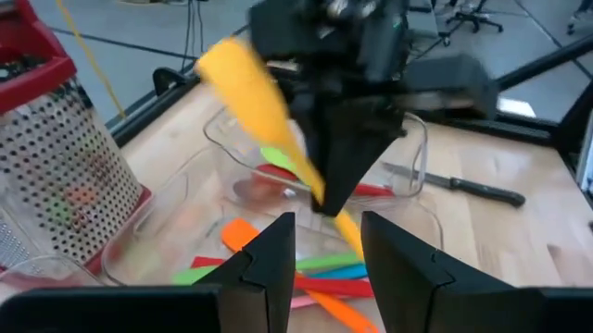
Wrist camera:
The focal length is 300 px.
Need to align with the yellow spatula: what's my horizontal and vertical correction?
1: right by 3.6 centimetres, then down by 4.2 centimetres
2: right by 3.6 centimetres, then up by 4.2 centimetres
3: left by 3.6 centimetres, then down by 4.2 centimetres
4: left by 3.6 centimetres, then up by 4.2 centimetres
4
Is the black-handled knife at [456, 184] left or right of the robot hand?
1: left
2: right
2
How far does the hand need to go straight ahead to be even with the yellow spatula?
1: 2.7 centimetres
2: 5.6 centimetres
2
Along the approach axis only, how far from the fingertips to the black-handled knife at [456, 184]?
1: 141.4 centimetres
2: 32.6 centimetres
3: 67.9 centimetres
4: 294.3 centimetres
2
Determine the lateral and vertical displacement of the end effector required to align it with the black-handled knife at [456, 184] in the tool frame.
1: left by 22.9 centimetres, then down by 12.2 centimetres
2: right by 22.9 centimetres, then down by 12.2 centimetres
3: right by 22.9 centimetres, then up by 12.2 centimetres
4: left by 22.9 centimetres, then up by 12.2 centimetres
2
